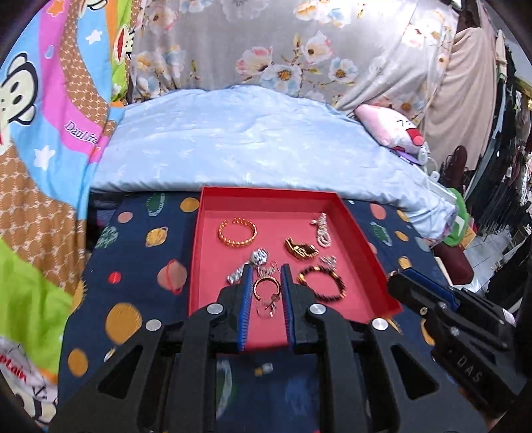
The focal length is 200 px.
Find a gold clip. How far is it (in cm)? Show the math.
Location: (301, 248)
Edges: (284, 245), (316, 256)
Apparent span = sqrt((316 - 284)^2 + (256 - 245)^2) = 34 px
Physical span ≈ 5.1 cm
Distance = focal length * physical span / apparent span = 200 * 5.1 / 34 = 30.0 cm
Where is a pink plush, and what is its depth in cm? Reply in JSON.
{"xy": [395, 130], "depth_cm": 79.8}
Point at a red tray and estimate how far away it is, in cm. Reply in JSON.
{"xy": [360, 240], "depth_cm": 29.3}
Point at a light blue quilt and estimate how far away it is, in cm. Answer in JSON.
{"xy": [249, 150], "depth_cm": 47.1}
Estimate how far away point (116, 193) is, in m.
0.323
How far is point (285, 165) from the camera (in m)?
0.442
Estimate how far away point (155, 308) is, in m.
0.203
